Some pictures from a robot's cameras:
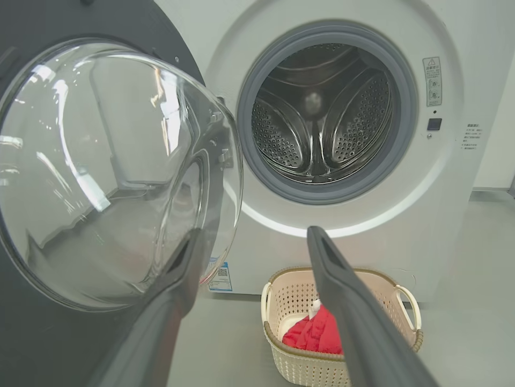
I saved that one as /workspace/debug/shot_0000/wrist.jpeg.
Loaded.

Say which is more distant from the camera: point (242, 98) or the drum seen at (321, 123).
the drum seen at (321, 123)
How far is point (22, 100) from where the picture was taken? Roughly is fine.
~16 cm
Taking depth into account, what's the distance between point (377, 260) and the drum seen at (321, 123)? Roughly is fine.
~40 cm
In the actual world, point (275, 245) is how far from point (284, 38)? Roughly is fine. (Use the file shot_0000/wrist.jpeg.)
~39 cm
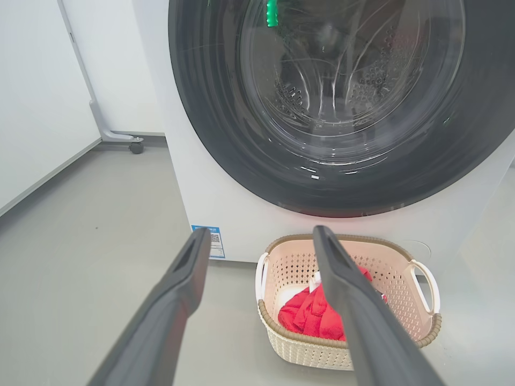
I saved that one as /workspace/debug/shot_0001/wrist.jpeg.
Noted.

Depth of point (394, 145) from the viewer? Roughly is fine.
~38 cm
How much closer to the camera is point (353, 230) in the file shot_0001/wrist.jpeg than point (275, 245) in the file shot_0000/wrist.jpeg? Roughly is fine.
8 cm
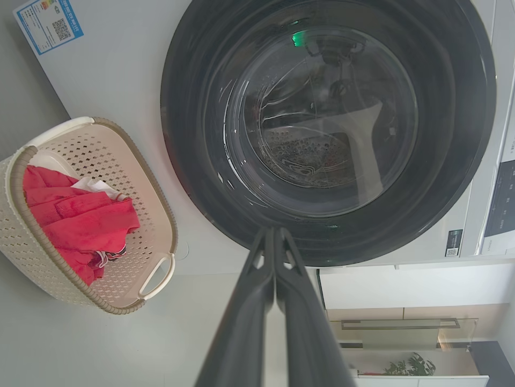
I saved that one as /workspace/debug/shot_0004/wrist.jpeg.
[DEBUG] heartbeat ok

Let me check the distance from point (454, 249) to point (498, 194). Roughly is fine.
~10 cm
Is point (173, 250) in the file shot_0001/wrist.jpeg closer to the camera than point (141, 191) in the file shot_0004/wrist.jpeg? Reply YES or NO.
NO
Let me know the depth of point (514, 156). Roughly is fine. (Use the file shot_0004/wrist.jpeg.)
~31 cm
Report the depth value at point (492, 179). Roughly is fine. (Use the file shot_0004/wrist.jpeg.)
~32 cm
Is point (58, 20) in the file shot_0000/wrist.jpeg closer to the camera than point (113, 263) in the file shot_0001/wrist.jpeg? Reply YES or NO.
YES
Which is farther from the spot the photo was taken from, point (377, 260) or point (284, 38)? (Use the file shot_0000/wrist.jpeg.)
point (377, 260)
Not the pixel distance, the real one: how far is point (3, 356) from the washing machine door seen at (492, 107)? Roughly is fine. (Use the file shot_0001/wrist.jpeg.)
~85 cm
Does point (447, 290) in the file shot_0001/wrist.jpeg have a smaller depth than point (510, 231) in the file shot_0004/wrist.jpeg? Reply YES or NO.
NO
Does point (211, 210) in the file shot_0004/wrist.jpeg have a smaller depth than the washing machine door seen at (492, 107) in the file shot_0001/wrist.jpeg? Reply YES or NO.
NO
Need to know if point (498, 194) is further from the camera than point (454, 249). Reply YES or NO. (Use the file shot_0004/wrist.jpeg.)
NO
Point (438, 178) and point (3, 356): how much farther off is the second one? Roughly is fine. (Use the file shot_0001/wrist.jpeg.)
~11 cm
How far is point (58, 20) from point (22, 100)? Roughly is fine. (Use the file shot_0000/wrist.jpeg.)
~7 cm
